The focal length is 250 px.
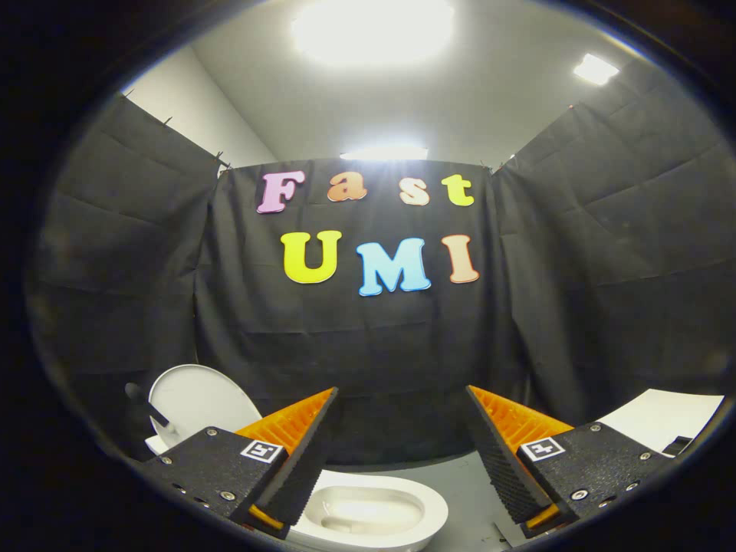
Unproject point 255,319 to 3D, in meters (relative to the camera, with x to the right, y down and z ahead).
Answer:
(-0.576, 0.240, 1.170)

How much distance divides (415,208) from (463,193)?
1.274 ft

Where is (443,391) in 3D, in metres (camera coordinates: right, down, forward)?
(0.357, 0.660, 1.087)

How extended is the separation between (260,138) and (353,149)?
1447mm

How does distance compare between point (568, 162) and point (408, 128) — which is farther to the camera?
point (408, 128)

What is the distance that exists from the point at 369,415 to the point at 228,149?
3146 mm

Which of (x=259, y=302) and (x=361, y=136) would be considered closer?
(x=259, y=302)

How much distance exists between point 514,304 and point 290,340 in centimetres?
114.3

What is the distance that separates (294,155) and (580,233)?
384.6cm

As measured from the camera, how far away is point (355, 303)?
4.095 feet

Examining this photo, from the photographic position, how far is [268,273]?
49.89 inches

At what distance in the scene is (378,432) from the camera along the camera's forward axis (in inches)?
39.90

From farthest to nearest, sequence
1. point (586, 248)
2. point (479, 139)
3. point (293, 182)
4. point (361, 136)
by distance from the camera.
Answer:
point (361, 136) → point (479, 139) → point (293, 182) → point (586, 248)

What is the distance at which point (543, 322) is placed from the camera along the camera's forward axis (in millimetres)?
929

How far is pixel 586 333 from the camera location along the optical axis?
683 mm

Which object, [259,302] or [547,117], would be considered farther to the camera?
[547,117]

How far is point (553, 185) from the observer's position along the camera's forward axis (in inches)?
37.67

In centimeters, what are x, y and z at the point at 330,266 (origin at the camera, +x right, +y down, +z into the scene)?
(-20.3, -5.9, 132.4)

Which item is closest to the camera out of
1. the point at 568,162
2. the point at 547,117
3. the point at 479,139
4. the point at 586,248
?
the point at 586,248

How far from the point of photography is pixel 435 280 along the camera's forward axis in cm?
128.8

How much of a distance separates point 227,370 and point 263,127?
11.233ft

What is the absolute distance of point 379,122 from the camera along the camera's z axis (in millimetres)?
2648

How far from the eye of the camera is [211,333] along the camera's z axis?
1.064m
